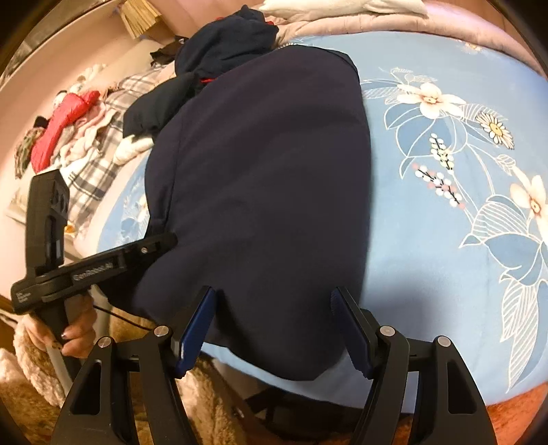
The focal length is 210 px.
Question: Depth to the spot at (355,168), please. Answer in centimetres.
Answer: 14.2 centimeters

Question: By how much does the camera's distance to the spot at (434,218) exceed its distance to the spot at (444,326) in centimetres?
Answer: 3.4 centimeters

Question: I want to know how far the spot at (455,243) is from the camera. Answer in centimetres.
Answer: 12.0 centimeters

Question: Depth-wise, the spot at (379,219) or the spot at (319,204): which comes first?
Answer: the spot at (319,204)

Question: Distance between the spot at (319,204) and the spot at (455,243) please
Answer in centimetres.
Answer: 11.7 centimeters

